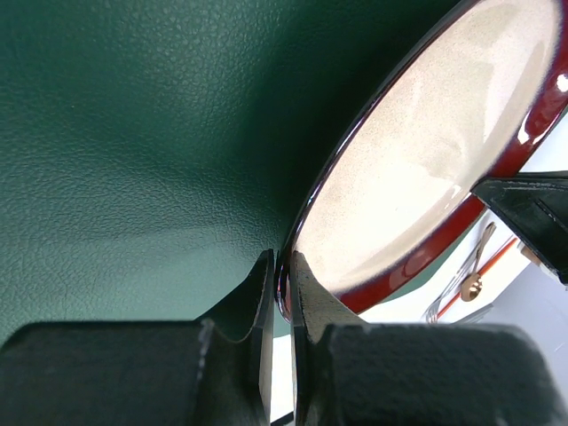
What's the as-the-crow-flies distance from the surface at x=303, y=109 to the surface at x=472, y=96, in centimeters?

9.5

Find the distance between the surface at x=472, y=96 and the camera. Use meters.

0.170

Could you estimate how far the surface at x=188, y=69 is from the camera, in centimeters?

10.4

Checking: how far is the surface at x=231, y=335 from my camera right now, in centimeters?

6.8

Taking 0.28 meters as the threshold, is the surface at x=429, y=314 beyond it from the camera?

yep

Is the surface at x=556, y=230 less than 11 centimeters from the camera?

nope

